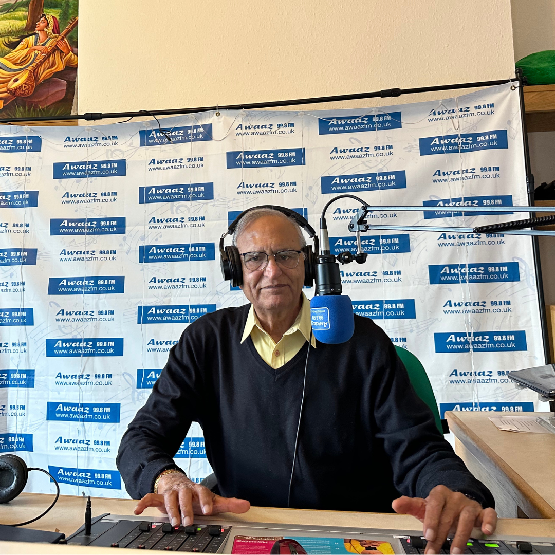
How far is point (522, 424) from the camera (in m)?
1.43
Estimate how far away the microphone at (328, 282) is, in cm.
91.3
